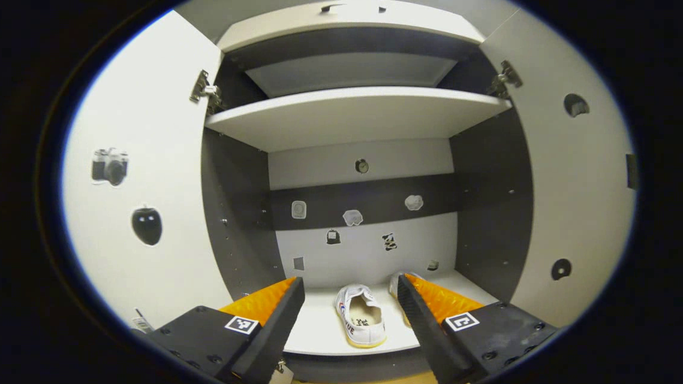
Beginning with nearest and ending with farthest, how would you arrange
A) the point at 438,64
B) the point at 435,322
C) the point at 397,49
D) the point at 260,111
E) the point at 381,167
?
the point at 435,322
the point at 260,111
the point at 397,49
the point at 438,64
the point at 381,167

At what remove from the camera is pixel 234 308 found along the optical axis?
3.26 inches

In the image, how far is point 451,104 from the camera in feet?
0.78

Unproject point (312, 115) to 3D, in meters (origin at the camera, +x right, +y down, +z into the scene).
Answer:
(-0.046, -0.135, 0.276)

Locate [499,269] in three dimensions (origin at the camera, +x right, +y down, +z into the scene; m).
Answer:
(0.320, 0.181, 0.259)

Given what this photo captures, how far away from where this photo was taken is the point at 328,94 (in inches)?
8.51

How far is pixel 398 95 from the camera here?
0.713 feet

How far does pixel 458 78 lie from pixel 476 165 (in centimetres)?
23.8

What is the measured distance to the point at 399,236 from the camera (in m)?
0.49

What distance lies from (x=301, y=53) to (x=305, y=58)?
2.3 centimetres

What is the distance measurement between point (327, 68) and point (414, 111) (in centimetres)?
23.0

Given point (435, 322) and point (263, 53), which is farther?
point (263, 53)

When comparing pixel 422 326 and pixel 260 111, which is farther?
pixel 260 111

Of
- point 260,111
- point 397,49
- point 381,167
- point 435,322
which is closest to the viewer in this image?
point 435,322

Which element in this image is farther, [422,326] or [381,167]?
[381,167]

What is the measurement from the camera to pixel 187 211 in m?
0.17

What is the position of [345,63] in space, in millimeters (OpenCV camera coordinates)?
(7, -313, 324)

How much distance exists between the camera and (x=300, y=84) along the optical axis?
0.41 meters

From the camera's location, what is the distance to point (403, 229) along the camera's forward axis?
1.595 ft

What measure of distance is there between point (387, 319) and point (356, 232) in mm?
262

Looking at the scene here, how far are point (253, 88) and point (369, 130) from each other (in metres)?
0.30

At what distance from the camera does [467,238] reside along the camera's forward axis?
406 mm

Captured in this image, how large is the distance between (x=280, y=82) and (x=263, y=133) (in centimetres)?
18.9
